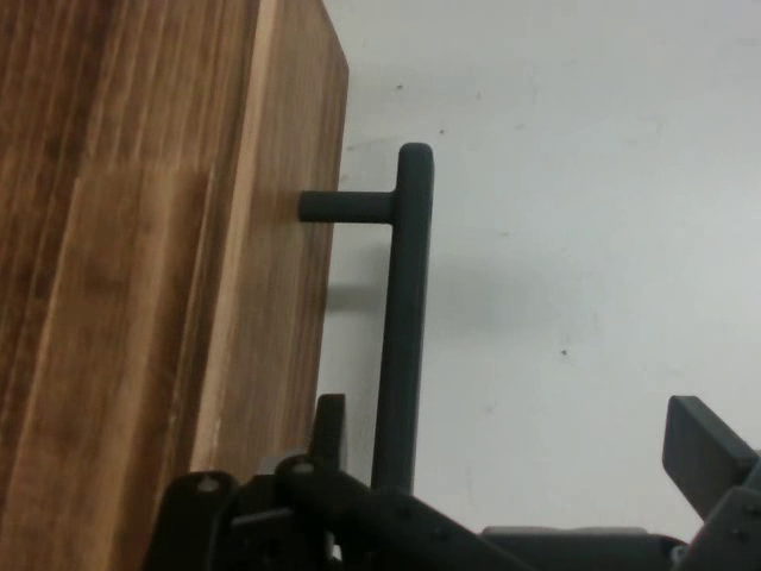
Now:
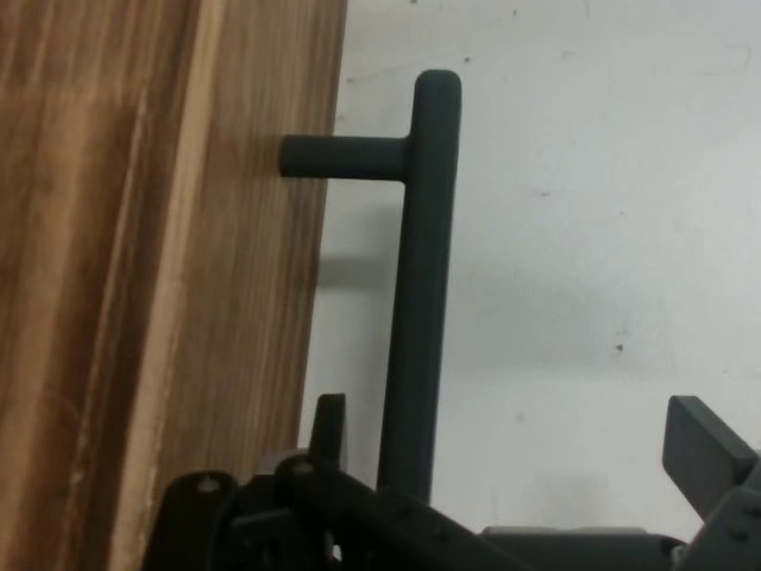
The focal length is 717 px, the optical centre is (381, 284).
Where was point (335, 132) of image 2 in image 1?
[339, 188]
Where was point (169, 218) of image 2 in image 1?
[229, 248]
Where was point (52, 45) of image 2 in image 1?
[148, 133]
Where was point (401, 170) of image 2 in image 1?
[389, 216]
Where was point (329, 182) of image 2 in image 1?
[335, 226]
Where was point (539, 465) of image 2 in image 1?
[502, 447]
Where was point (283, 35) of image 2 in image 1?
[301, 118]
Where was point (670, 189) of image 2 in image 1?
[601, 230]
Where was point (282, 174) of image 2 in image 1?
[300, 220]
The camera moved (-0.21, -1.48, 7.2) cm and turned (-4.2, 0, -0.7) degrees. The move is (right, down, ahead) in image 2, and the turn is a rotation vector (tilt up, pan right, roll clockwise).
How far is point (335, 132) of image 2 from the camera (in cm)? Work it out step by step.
In image 1: (339, 188)
Lens distortion: small
With the camera's turn undone = (339, 188) rotated by (4.2, 0, 0.7) degrees = (340, 133)
Shift in x = 340 - 335 = 5 px, too small to triangulate
Depth by eye: about 30.2 cm
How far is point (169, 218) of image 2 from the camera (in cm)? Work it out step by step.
In image 1: (229, 248)
Lens distortion: small
With the camera's turn undone = (229, 248) rotated by (4.2, 0, 0.7) degrees = (229, 193)
Shift in x = 229 - 169 = 60 px
Pixels from centre = 229 - 381 = -152 px
Depth = (focal length * move right - pixels from centre * move ahead) / shift = (717 * (-0.21) - (-152) * 7.2) / 60 = (-150.57 - (-1094.4)) / 60 = 943.83 / 60 = 15.7 cm
